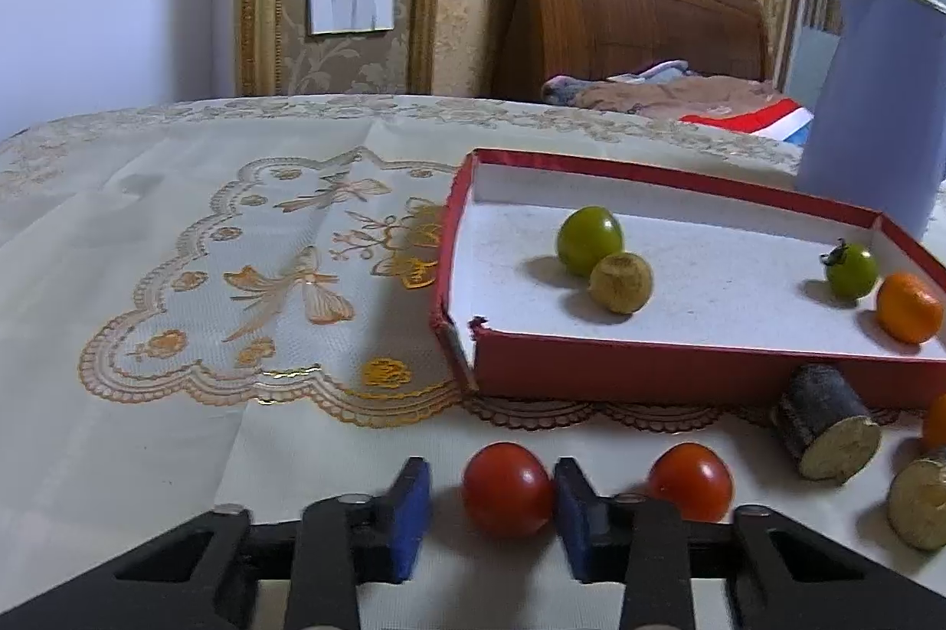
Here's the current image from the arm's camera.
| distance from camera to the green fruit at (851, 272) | 11 inches |
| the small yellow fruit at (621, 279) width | 1 inch |
